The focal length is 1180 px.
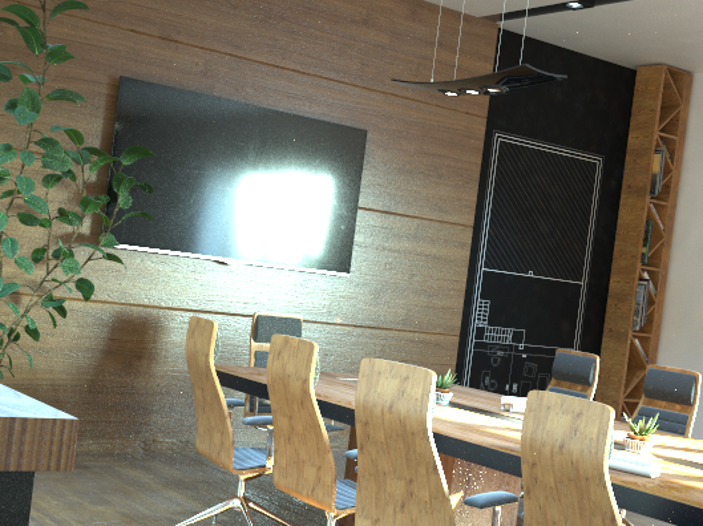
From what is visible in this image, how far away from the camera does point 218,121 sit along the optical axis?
8578 millimetres

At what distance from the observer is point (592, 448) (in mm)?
3643

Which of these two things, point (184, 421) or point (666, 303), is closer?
point (184, 421)

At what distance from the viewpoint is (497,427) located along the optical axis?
5.55 metres

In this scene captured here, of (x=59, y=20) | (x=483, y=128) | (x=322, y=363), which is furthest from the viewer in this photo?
(x=483, y=128)

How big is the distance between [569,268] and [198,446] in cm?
539

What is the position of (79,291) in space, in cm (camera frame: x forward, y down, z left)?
(773, 19, 175)

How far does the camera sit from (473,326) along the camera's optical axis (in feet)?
33.5

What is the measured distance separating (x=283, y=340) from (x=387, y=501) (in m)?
1.09

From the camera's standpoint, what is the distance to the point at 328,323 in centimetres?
928

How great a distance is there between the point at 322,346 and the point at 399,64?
7.66ft

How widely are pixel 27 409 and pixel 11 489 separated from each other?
0.08 m

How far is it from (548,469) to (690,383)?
327cm

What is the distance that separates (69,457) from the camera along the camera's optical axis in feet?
4.08

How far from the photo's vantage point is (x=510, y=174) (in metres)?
10.3

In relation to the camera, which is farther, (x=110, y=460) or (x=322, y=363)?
(x=322, y=363)

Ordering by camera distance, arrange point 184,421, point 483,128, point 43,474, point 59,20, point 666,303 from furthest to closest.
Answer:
point 666,303
point 483,128
point 184,421
point 59,20
point 43,474

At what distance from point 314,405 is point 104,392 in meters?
3.56

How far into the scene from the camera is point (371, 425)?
14.7 ft

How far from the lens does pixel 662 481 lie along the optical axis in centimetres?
435

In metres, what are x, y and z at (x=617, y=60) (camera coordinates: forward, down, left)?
(10.80, -1.87, -2.45)

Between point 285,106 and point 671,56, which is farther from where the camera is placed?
point 671,56

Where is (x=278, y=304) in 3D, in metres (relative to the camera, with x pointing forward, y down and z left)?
(9.01, 0.32, 0.55)
